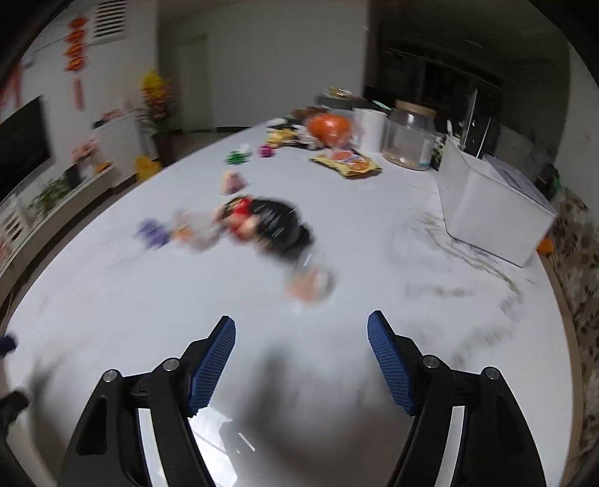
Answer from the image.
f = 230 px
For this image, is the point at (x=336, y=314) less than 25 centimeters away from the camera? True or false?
true
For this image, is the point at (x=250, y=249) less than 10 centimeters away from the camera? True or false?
false
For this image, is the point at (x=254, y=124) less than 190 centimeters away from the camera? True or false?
false
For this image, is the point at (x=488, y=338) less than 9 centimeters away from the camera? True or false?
false
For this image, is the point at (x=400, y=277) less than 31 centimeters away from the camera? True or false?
true
